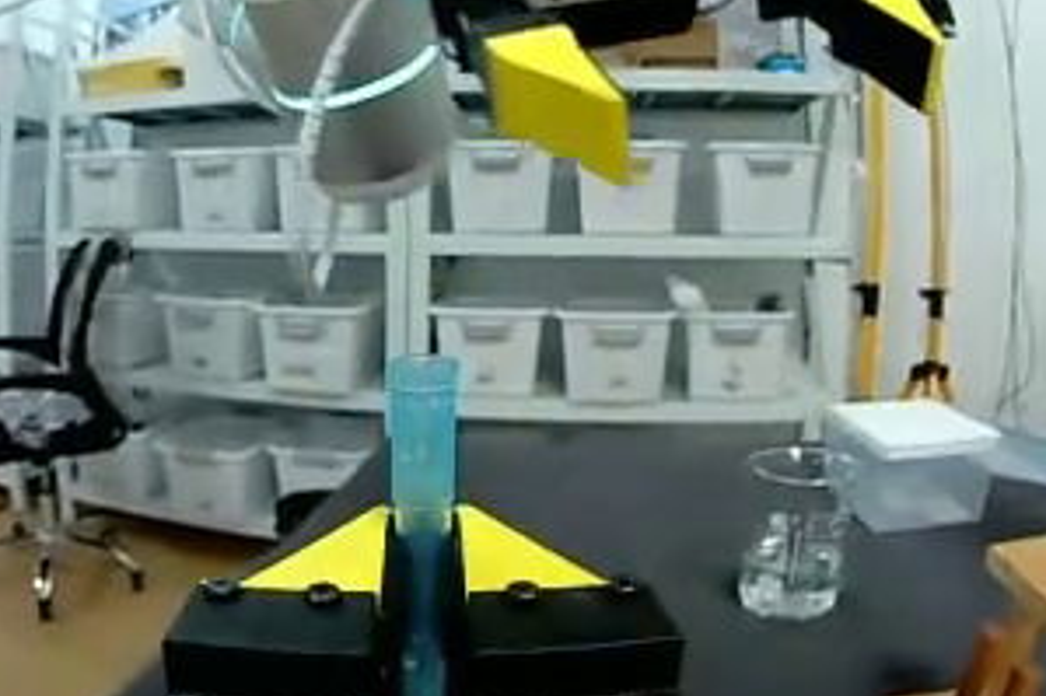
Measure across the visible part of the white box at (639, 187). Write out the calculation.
True span ≈ 25.6 cm
Edges: (578, 187), (680, 187)
Span in the image = 680 - 578 = 102 px
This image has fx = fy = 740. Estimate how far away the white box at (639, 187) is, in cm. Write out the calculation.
Distance = focal length · true span / span in the image = 740 · 25.6 / 102 = 185.7 cm
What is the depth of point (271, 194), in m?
2.00
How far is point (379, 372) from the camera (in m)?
2.02
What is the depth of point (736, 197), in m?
1.73
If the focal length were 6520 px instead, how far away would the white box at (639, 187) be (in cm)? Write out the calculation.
Distance = focal length · true span / span in the image = 6520 · 25.6 / 102 = 1636.4 cm
